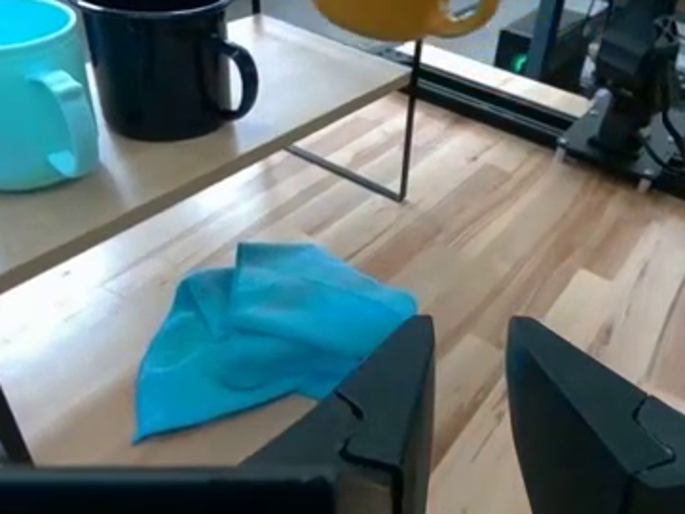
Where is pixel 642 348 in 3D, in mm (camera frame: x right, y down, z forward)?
(257, 78, 499)

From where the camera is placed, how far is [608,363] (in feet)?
1.592

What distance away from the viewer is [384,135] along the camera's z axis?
0.759 meters

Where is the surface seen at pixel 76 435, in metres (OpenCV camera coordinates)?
(-0.174, 0.118, 0.437)

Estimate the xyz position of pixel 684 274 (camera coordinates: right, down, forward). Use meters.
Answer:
(0.341, 0.018, 0.575)

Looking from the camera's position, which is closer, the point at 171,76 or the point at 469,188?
the point at 171,76

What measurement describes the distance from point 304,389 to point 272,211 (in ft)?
0.759

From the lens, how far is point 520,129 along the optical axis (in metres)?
0.776

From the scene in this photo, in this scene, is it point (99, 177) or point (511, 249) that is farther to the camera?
point (511, 249)

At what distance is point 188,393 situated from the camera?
1.447ft

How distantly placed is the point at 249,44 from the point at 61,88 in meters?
0.289

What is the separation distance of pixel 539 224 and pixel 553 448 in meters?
0.586

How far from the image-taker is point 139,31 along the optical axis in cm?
38.1

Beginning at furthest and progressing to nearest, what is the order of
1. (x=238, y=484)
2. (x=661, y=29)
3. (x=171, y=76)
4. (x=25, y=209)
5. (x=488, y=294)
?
1. (x=661, y=29)
2. (x=488, y=294)
3. (x=171, y=76)
4. (x=25, y=209)
5. (x=238, y=484)

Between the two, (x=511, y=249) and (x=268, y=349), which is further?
(x=511, y=249)

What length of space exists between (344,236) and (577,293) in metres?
0.228

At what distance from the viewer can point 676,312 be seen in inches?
20.99

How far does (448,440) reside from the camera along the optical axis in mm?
430

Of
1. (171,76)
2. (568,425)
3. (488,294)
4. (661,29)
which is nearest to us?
(568,425)

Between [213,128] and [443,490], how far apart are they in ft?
0.960

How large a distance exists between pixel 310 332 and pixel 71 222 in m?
0.166

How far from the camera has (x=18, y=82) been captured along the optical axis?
33.1 cm

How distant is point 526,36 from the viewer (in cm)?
205.5
